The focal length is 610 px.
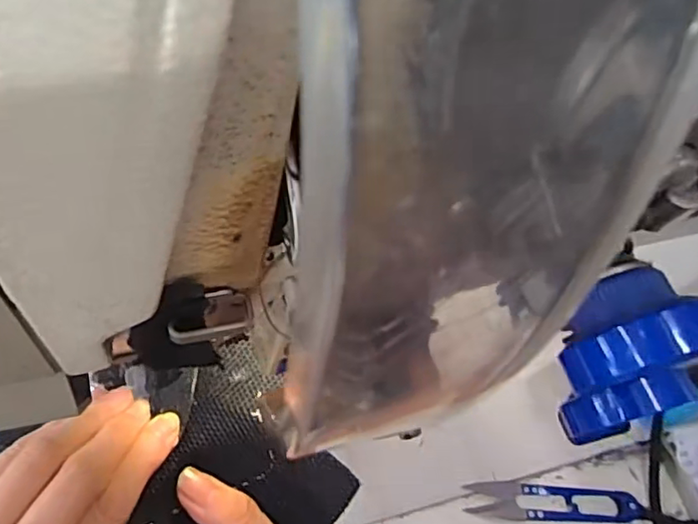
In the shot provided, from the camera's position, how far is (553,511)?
0.455 metres

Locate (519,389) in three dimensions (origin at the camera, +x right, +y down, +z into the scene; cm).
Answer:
(12.9, 10.1, 50.1)

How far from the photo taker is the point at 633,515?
45.7 centimetres

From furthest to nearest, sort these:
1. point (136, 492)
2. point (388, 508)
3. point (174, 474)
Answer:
point (388, 508) → point (174, 474) → point (136, 492)

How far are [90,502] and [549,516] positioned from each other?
1.161 feet

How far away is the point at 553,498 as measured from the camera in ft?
1.517

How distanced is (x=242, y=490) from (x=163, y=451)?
4.0 cm

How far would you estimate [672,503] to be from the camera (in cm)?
47.8

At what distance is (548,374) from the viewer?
503mm

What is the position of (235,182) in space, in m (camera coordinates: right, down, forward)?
(-0.019, -0.013, 0.096)

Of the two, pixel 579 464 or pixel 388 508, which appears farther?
pixel 579 464

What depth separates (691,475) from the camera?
47.4cm

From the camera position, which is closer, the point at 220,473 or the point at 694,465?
the point at 220,473

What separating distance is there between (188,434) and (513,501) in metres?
0.292

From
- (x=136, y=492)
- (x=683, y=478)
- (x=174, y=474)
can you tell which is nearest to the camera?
(x=136, y=492)

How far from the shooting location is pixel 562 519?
1.491 ft

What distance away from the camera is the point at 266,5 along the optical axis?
6.8cm

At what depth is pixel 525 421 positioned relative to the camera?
495mm

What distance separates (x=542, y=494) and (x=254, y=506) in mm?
285

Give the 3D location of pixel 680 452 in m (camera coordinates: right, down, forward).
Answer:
(0.236, 0.139, 0.483)

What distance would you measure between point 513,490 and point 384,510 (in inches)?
3.79

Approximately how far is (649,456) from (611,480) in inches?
1.44

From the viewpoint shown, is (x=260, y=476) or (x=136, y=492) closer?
(x=136, y=492)
